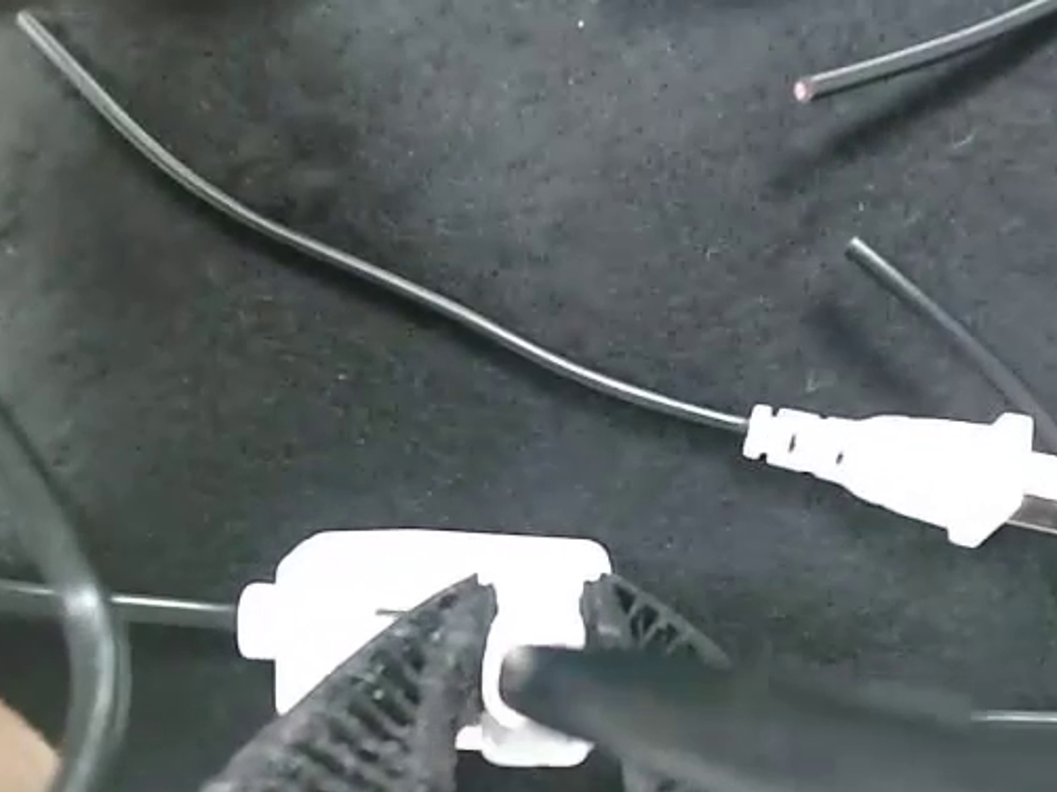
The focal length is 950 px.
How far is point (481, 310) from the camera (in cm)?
14.5
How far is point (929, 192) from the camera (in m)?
0.14
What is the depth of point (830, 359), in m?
0.14
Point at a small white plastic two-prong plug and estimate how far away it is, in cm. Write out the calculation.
Pixel: (967, 479)
Edge pixels: (938, 524), (941, 419)
Apparent size = sqrt((941 - 938)^2 + (524 - 419)^2) = 105 px
Actual size ≈ 1.5 cm
Depth = focal length * actual size / apparent size = 950 * 1.5 / 105 = 13.6 cm
